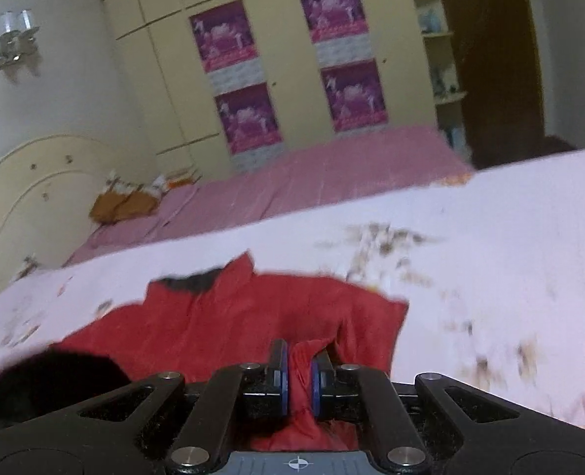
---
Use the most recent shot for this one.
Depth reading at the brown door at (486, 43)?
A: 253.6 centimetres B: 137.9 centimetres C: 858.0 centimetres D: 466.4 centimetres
A
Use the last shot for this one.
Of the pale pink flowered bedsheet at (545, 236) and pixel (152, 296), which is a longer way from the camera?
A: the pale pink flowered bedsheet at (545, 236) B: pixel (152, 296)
B
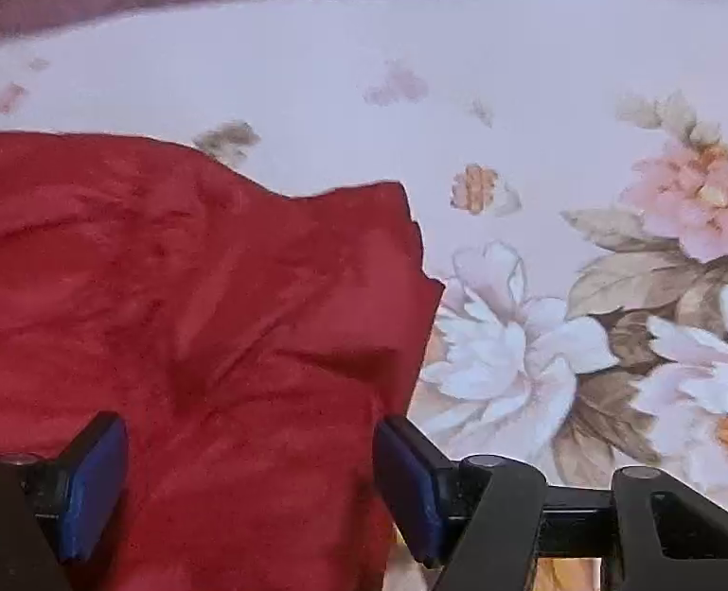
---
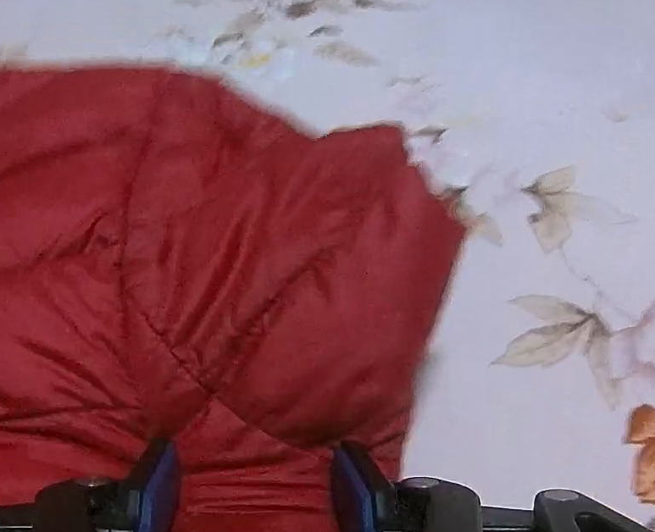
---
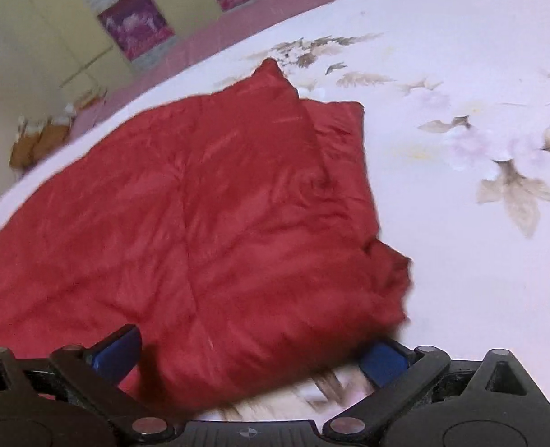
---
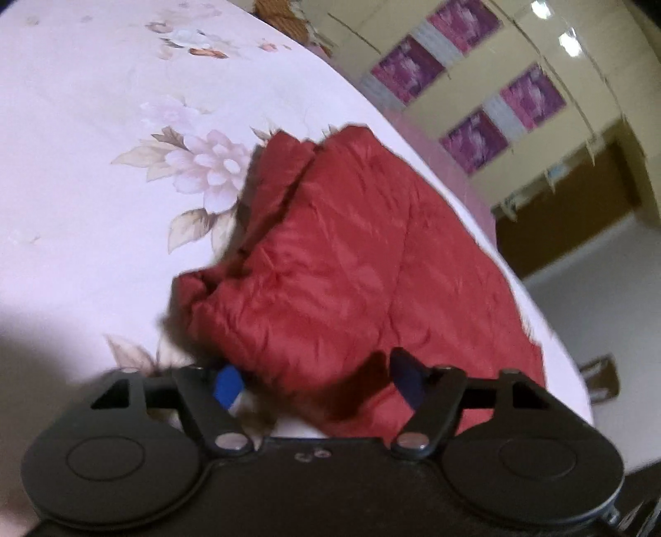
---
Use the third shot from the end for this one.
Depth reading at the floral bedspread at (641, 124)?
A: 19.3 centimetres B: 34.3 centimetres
B
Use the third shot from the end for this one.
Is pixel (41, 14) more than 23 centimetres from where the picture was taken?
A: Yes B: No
A
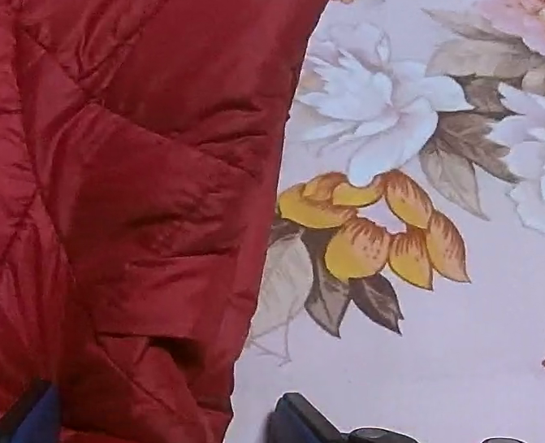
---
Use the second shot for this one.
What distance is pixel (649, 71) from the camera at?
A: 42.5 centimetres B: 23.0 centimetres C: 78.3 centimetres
A
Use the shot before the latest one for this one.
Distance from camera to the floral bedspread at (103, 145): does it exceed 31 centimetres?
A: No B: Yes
A
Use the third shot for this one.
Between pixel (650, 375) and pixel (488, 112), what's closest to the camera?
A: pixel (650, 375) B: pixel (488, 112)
A
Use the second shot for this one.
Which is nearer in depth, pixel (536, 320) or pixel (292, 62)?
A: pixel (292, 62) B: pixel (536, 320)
B
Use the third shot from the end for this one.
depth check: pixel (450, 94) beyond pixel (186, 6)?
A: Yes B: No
B
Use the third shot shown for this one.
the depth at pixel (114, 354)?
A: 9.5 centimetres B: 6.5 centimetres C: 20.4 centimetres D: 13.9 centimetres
D
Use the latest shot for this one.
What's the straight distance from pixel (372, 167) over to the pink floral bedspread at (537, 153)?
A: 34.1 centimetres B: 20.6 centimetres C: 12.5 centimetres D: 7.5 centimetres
D
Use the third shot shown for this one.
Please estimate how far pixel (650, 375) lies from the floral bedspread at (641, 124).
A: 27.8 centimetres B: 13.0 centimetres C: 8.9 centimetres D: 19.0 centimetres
D
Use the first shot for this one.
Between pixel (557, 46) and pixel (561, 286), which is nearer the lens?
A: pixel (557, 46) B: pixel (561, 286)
B
